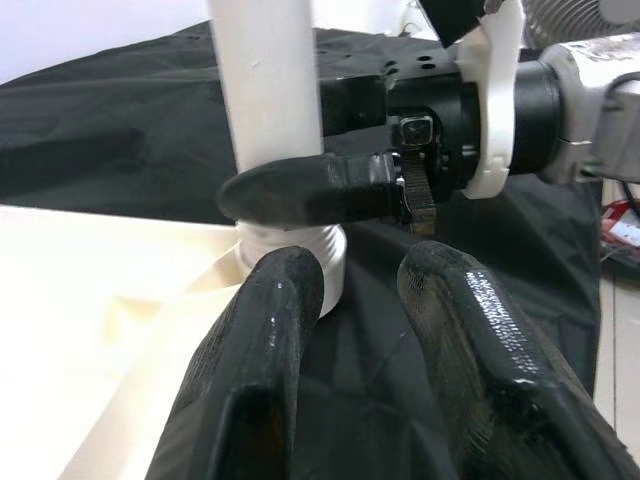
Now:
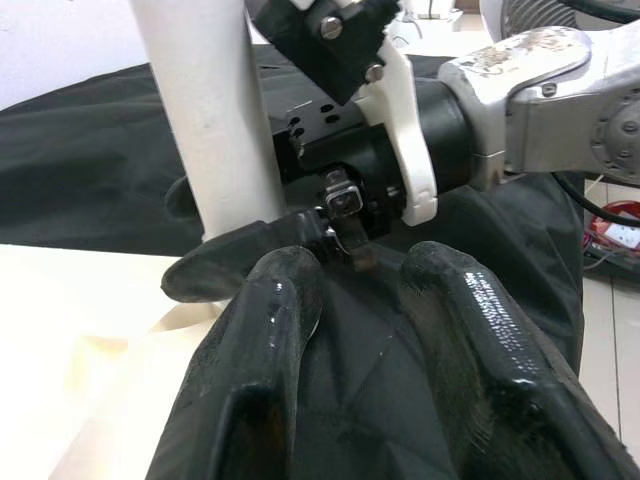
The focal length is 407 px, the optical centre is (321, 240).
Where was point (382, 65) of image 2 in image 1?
moved
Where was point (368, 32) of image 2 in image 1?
moved
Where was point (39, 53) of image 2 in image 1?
[51, 25]
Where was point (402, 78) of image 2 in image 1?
moved
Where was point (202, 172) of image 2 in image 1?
moved
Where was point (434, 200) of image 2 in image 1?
moved
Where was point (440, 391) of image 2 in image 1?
on the gripper
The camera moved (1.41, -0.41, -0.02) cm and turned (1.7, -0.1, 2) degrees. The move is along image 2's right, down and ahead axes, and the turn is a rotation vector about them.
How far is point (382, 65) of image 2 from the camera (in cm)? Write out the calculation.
Match in image 1: it moved, so can't triangulate
Estimated depth ≈ 12.6 cm
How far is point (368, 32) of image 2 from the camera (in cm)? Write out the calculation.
Match in image 1: it moved, so can't triangulate
Estimated depth ≈ 11.6 cm
